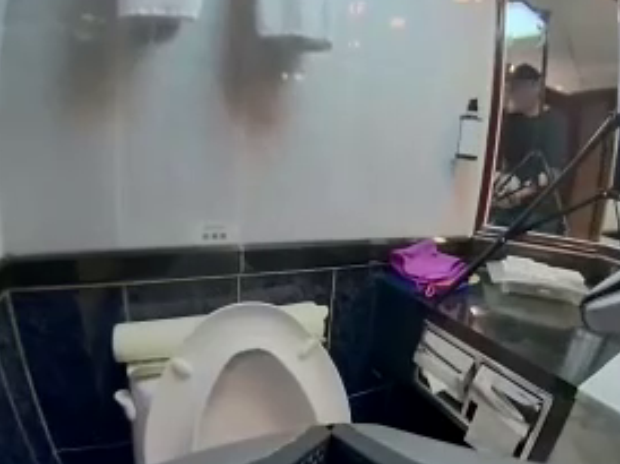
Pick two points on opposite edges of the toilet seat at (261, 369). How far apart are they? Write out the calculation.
Actual size ≈ 29.0 cm
Edge pixels: (157, 392), (328, 355)
Apparent size = √((328 - 157)² + (392 - 355)²) = 175 px
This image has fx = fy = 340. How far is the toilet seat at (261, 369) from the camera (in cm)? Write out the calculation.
Distance from the camera = focal length · actual size / apparent size = 340 · 29.0 / 175 = 56.3 cm
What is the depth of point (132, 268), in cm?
60.6
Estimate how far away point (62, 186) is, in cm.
51.4
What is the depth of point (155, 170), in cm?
58.2
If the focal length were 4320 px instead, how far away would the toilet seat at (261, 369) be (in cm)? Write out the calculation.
Distance from the camera = focal length · actual size / apparent size = 4320 · 29.0 / 175 = 715.9 cm
